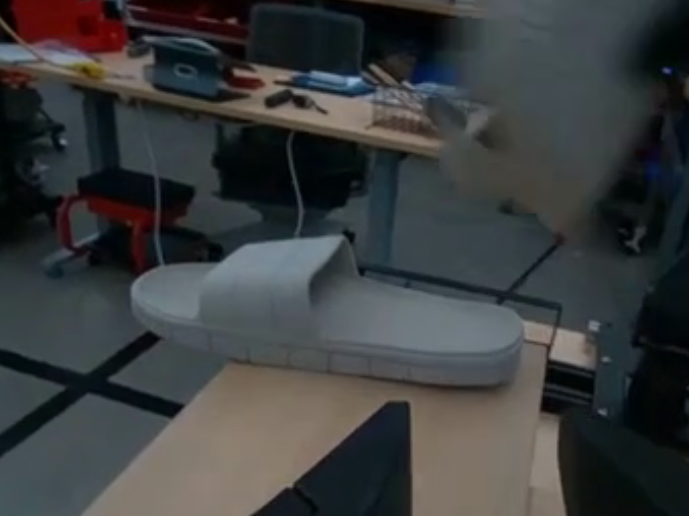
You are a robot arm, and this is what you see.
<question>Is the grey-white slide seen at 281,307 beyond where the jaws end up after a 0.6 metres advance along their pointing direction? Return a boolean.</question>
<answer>false</answer>
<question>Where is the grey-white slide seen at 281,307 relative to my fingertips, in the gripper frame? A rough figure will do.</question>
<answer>0.10 metres to the left, 0.07 metres down, 0.28 metres forward</answer>
